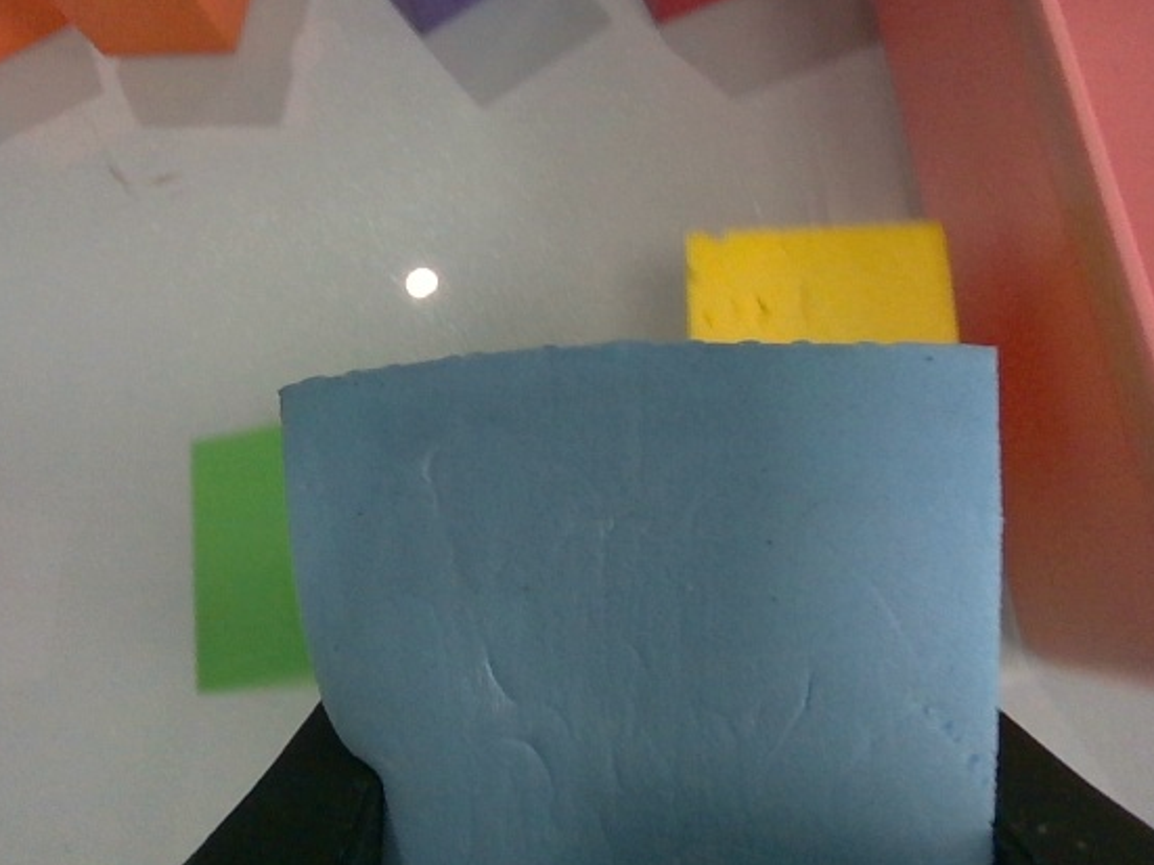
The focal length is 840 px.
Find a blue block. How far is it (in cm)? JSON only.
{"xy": [650, 604], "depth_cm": 6.4}
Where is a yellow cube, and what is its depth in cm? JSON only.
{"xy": [849, 281], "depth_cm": 19.5}
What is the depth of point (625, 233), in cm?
28.3
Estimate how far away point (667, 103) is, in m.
0.295
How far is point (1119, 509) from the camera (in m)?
0.151
